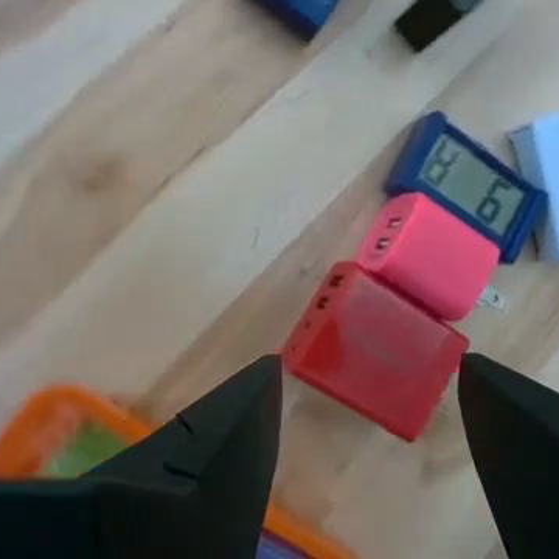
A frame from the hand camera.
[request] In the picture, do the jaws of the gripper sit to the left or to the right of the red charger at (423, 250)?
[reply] left
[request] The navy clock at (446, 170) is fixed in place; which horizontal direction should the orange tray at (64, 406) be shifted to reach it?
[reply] right
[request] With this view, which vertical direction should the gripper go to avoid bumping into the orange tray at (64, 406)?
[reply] up
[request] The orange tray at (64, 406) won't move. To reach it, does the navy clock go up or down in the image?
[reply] down
